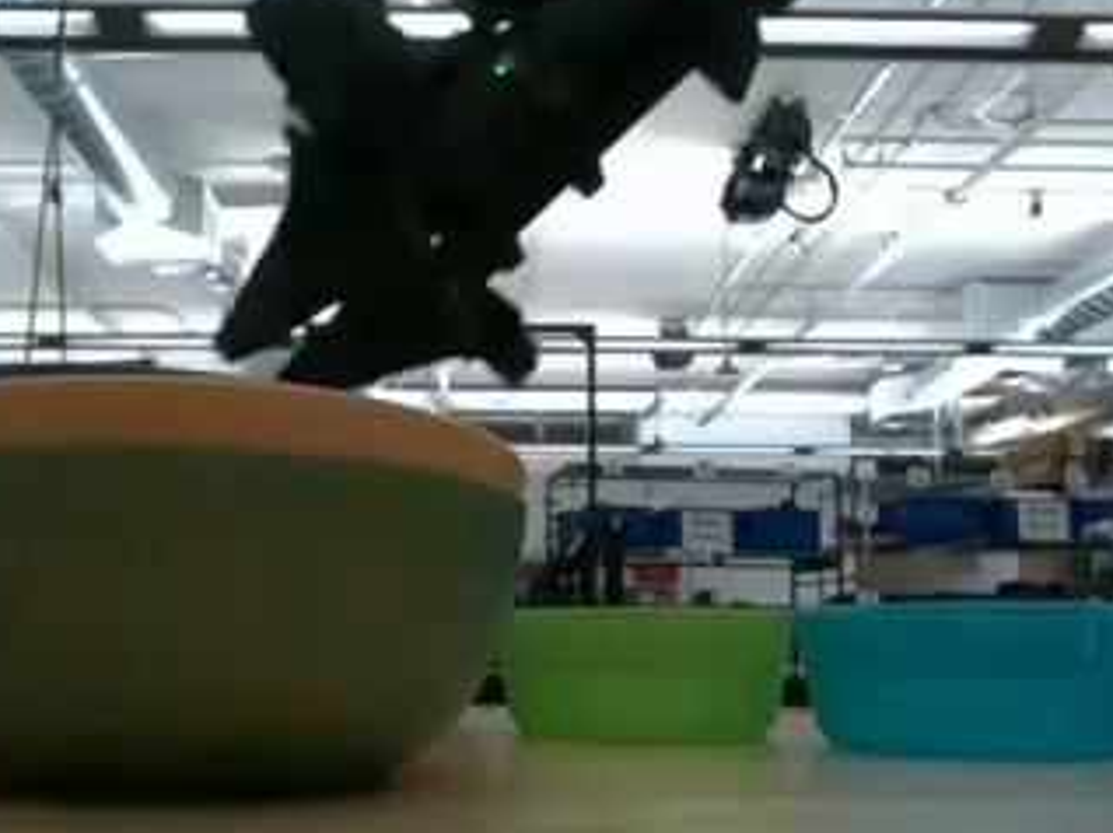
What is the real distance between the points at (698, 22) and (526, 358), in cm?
13.8
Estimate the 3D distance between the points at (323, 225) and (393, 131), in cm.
5.8
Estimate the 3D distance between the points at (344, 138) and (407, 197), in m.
0.027
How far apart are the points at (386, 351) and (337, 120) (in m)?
0.086
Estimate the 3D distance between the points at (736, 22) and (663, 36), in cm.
2.7
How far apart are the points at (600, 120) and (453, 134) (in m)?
0.054
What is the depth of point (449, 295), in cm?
43.9
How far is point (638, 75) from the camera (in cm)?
39.8
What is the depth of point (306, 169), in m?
0.384
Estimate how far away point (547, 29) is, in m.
0.391
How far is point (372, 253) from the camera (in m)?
0.370
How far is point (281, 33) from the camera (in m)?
0.333
